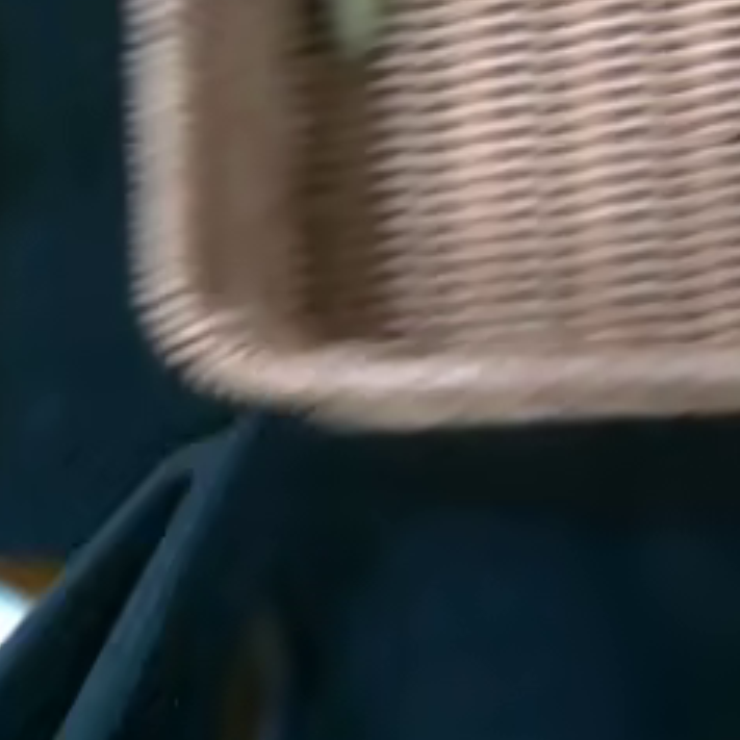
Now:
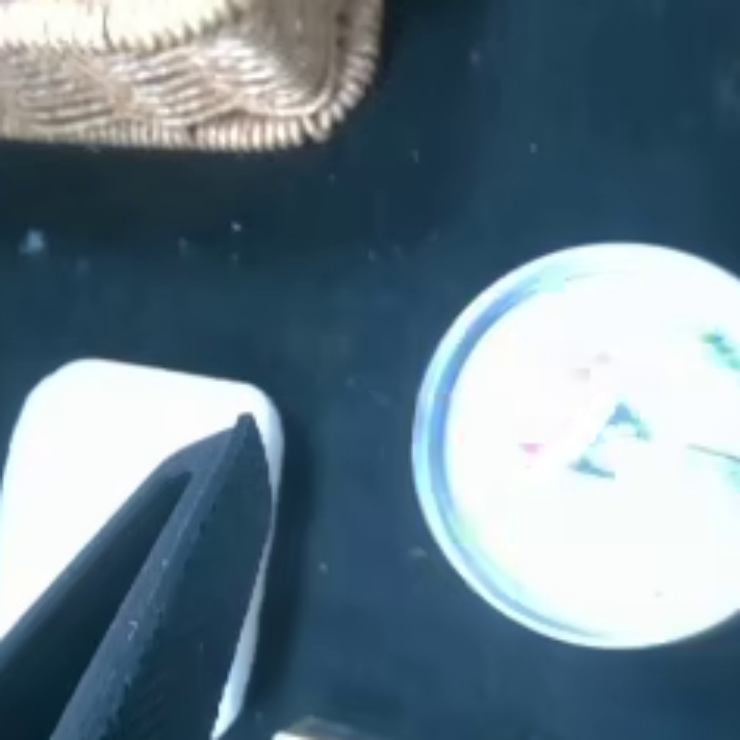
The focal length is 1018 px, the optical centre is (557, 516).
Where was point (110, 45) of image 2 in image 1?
out of view
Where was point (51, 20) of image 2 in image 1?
out of view
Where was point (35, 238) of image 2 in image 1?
out of view
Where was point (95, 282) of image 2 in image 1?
out of view
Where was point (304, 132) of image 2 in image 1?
out of view
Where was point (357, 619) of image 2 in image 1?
out of view
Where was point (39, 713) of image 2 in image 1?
on the gripper
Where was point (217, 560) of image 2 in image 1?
on the gripper
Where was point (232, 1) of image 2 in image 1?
out of view
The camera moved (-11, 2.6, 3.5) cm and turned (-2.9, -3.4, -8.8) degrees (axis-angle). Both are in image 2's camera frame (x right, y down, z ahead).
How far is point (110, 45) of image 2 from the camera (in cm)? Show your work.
In image 1: out of view, so can't triangulate
Estimated depth ≈ 18.3 cm
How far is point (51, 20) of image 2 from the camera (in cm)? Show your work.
In image 1: out of view, so can't triangulate
Estimated depth ≈ 18.3 cm
